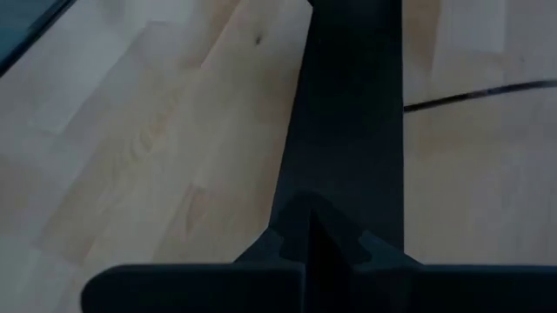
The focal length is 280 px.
The camera depth at the spot at pixel (341, 240) is 68 mm.
The distance separating the spot at pixel (361, 241) and the spot at pixel (274, 239) is roughly 21 mm.
Measured point to point, the spot at pixel (148, 286) and the spot at pixel (318, 212) are 59 mm apart.
